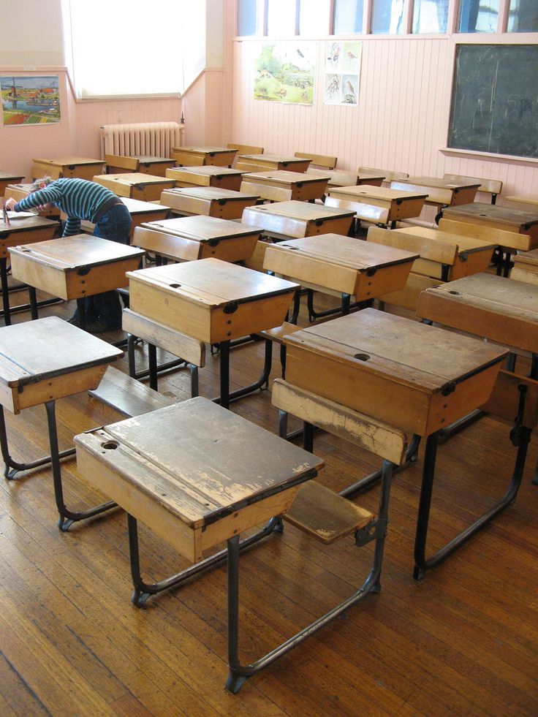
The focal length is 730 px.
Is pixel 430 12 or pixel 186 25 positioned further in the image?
pixel 186 25

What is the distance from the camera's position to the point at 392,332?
262 centimetres

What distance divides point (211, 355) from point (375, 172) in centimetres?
365

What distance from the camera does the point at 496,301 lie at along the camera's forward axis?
308cm

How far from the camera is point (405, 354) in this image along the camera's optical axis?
7.88ft

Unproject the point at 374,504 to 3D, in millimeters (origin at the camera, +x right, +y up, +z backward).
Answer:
(429, -594, -2957)

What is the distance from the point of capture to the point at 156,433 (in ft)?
6.70

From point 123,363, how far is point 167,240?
829 mm

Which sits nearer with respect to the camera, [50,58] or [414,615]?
[414,615]

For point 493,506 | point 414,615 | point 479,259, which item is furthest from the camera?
point 479,259

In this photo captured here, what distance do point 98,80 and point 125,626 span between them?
7.07m

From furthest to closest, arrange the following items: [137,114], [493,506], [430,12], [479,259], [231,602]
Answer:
1. [137,114]
2. [430,12]
3. [479,259]
4. [493,506]
5. [231,602]

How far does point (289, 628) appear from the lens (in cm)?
227

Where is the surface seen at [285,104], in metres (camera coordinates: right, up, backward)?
(0.19, 2.97, -8.53)

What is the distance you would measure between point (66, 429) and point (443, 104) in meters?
5.26

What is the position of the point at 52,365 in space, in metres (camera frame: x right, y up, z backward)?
(-0.76, -0.02, -2.58)

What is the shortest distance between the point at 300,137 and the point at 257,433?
275 inches

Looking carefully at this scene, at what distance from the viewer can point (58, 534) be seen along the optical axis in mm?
2719

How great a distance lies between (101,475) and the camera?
78.3 inches

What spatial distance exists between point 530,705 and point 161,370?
2705 mm

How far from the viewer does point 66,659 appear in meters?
2.13

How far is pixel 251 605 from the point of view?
7.79ft

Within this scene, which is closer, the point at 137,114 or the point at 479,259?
the point at 479,259
